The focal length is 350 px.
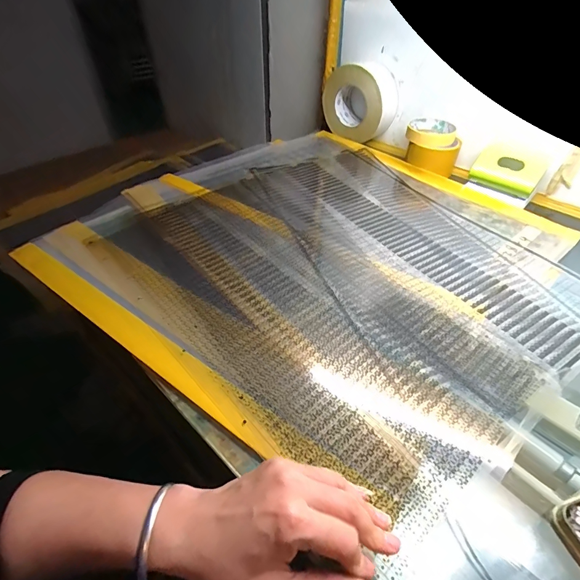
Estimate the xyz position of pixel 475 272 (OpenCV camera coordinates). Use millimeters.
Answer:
(232, -22, 438)

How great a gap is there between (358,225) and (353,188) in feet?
0.37

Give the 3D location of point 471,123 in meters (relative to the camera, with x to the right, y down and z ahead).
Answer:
(0.345, -0.317, 0.666)

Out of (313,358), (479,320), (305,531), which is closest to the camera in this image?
(305,531)

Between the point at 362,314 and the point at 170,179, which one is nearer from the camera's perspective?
the point at 362,314

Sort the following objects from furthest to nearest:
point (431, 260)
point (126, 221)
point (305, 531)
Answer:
1. point (126, 221)
2. point (431, 260)
3. point (305, 531)

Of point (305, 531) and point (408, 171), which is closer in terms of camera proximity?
point (305, 531)

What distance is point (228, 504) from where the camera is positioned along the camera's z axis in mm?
227

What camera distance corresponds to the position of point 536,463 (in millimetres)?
387

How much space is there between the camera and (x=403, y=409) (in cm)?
30.2

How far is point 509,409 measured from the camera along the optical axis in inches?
11.89

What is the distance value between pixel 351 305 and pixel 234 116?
4.016ft

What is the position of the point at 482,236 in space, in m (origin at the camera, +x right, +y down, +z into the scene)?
(0.273, -0.076, 0.495)

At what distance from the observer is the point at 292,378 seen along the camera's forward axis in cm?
32.5

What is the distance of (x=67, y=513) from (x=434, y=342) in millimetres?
335

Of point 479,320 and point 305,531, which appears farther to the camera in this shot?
point 479,320

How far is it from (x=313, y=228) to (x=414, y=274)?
15.7 cm

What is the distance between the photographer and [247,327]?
0.37m

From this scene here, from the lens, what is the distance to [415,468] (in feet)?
0.89

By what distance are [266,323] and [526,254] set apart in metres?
0.36

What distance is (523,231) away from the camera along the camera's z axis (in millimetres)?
503

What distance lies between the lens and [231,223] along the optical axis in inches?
20.41

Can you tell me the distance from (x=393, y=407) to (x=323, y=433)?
0.07 meters
